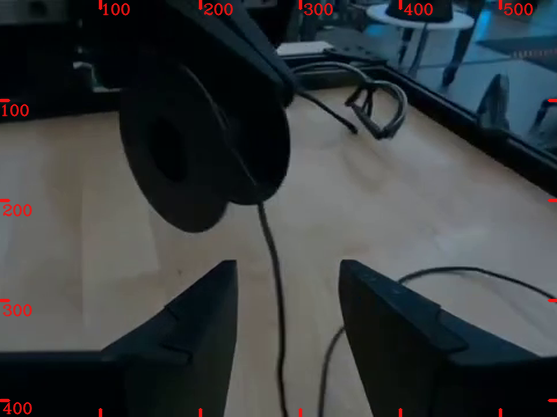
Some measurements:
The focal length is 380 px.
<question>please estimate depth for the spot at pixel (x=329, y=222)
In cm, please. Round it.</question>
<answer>About 26 cm.</answer>
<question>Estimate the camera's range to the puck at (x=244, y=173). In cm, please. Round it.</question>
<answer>The camera is 14 cm from the puck at (x=244, y=173).</answer>
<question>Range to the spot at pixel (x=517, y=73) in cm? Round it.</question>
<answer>About 284 cm.</answer>
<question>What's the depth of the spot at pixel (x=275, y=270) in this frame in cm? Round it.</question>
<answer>That's 22 cm.</answer>
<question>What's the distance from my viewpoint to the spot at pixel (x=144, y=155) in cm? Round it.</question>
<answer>I'd estimate 16 cm.</answer>
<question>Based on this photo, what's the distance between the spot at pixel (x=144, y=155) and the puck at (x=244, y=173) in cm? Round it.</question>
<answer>Approximately 5 cm.</answer>
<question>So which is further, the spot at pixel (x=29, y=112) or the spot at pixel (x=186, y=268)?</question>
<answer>That would be the spot at pixel (x=29, y=112).</answer>
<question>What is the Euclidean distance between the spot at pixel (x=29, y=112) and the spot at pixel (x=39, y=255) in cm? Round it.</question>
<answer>Close to 20 cm.</answer>
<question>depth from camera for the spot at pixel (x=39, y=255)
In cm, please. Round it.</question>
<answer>Somewhere near 22 cm.</answer>
